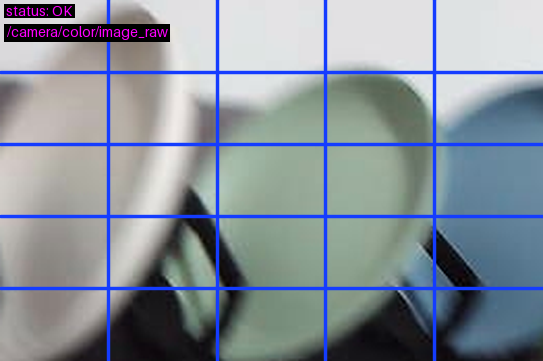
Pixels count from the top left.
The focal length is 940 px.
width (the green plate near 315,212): 185 mm.
